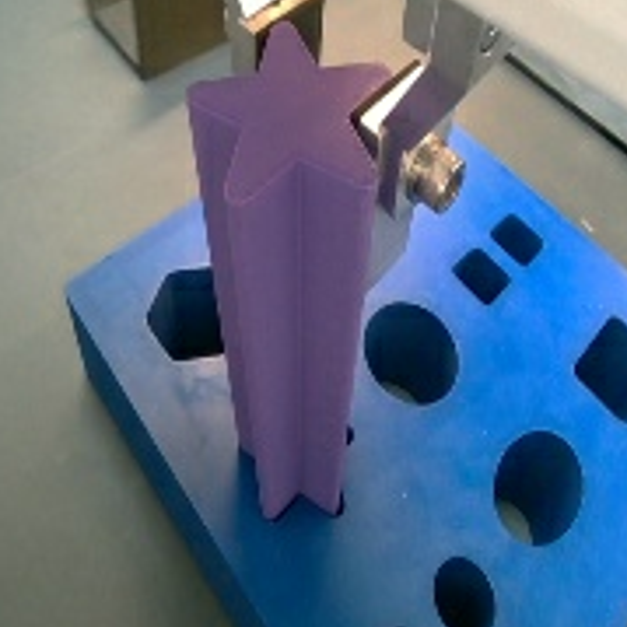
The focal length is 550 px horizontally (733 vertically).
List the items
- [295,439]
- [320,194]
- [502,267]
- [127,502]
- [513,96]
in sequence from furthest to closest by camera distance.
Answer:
[513,96] → [502,267] → [127,502] → [295,439] → [320,194]

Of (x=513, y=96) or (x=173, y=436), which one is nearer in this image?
(x=173, y=436)

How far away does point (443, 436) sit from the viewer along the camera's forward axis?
21.8 centimetres

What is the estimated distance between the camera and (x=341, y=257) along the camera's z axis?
4.84 inches

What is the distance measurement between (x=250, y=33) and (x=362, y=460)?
12.5cm

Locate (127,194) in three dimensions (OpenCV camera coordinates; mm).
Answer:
(-120, -57, 348)

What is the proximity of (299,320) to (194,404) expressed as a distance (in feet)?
0.308

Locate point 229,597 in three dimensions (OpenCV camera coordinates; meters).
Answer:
(-0.033, 0.084, 0.213)

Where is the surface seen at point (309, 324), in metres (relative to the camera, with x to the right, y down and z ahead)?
(-0.001, 0.002, 0.142)

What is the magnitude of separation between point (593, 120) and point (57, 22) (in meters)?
0.431

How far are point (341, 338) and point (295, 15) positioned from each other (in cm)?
6.1

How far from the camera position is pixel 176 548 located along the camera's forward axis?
24.3 centimetres

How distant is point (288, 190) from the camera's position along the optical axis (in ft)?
0.384

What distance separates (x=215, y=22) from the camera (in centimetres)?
42.8

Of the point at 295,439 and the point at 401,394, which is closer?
the point at 295,439

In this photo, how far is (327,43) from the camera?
1.516 feet

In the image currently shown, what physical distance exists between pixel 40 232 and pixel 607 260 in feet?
1.046

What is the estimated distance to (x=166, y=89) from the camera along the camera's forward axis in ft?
1.332

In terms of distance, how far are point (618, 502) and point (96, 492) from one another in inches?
8.71

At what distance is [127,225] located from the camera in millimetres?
334

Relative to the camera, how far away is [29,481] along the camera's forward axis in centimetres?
24.9

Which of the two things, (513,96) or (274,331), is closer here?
(274,331)

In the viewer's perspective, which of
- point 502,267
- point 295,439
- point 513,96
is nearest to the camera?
point 295,439
